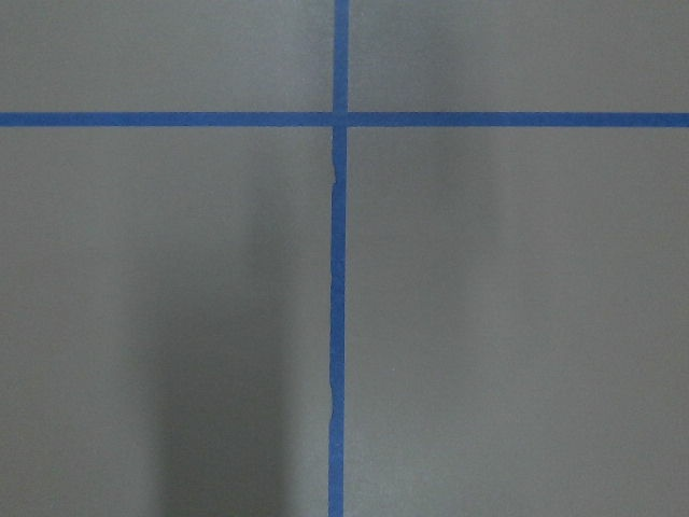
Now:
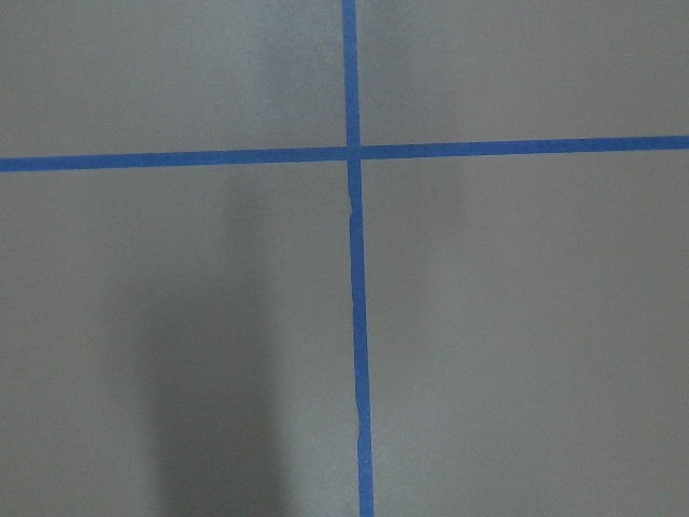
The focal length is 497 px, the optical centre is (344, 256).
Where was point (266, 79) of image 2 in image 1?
[251, 37]
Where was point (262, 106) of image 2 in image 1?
[245, 65]
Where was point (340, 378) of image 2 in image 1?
[315, 356]
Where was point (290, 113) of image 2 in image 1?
[274, 74]
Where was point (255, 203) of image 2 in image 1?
[234, 168]
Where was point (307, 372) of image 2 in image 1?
[280, 348]
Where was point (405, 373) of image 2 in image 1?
[383, 354]
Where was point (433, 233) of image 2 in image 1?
[420, 208]
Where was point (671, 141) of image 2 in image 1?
out of view
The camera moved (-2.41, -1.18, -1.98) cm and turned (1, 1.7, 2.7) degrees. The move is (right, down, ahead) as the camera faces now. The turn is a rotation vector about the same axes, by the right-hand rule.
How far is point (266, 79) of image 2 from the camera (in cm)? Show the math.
Same point in image 1: (251, 37)
Lens distortion: small
With the camera's turn undone = (251, 37) rotated by (-1, -1.7, -2.7) degrees = (226, 51)
Shift in x = 226 - 266 = -40 px
Pixels from centre = 226 - 344 = -118 px
Depth = (focal length * move right - pixels from centre * move ahead) / shift = (497 * (-2.41) - (-118) * (-1.98)) / (-40) = (-1197.77 - 233.64) / (-40) = -1431.41 / (-40) = 35.8 cm
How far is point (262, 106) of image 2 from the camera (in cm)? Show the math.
Same point in image 1: (245, 65)
Lens distortion: small
With the camera's turn undone = (245, 65) rotated by (-1, -1.7, -2.7) degrees = (222, 79)
Shift in x = 222 - 262 = -40 px
Pixels from centre = 222 - 344 = -122 px
Depth = (focal length * move right - pixels from centre * move ahead) / shift = (497 * (-2.41) - (-122) * (-1.98)) / (-40) = (-1197.77 - 241.56) / (-40) = -1439.33 / (-40) = 36.0 cm
